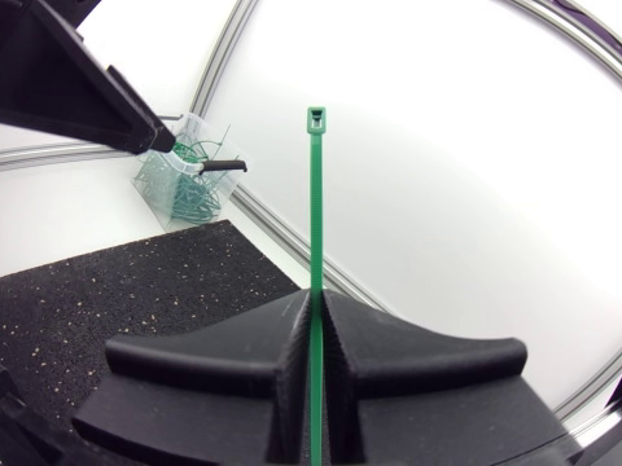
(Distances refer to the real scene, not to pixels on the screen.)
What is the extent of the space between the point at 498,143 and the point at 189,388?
1.952 feet

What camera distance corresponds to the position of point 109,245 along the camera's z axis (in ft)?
1.475

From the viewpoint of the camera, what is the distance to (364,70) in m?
0.565

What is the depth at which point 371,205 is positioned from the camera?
24.76 inches

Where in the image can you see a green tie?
[314,194]

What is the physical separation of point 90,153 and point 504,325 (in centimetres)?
108.1

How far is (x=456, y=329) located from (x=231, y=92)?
0.865 metres

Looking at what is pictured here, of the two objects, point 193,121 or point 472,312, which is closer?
point 472,312

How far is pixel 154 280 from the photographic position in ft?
1.441

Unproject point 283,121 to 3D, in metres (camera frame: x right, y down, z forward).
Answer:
(-0.071, -0.281, 0.702)

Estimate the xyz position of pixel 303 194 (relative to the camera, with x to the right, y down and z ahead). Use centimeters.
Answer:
(-1.7, -9.3, 71.3)

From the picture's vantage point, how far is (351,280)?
0.676 metres

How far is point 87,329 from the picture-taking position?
0.999ft

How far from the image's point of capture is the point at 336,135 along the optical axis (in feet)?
2.086

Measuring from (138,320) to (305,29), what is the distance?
0.724 metres

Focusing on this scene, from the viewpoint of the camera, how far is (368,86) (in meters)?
0.569

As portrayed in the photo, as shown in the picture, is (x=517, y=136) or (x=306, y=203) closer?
(x=517, y=136)

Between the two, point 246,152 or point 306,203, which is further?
point 246,152
